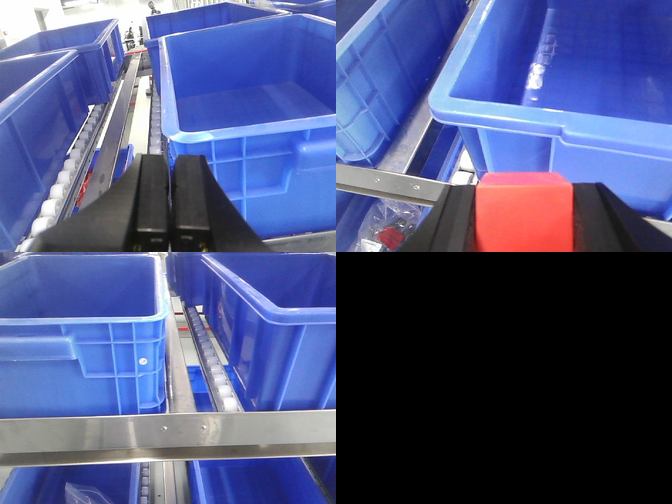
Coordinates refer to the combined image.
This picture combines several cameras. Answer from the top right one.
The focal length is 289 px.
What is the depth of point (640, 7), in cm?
60.9
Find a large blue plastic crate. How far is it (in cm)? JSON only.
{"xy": [587, 63], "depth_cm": 52.9}
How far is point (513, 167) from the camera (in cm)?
31.9
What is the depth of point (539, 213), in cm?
9.6
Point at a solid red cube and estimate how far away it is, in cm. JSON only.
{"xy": [523, 210], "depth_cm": 9.6}
